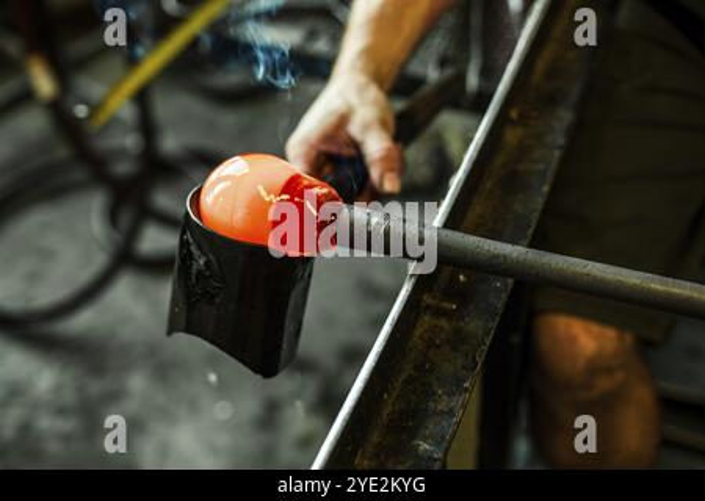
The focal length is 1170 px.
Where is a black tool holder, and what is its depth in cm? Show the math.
Pixel: (262, 281)
Opposite edges: (199, 337), (456, 71)
Apparent size = sqrt((456 - 199)^2 + (337 - 71)^2) = 370 px
True size ≈ 27.6 cm
Distance from the camera = focal length * true size / apparent size = 1170 * 27.6 / 370 = 87.3 cm
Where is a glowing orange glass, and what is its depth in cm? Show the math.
Pixel: (257, 196)
Opposite edges: (201, 199), (339, 196)
Apparent size = sqrt((339 - 201)^2 + (199 - 196)^2) = 138 px
True size ≈ 9.9 cm
Distance from the camera = focal length * true size / apparent size = 1170 * 9.9 / 138 = 83.9 cm
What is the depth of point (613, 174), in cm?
127.1
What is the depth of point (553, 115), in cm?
108.0
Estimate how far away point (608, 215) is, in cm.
127.4
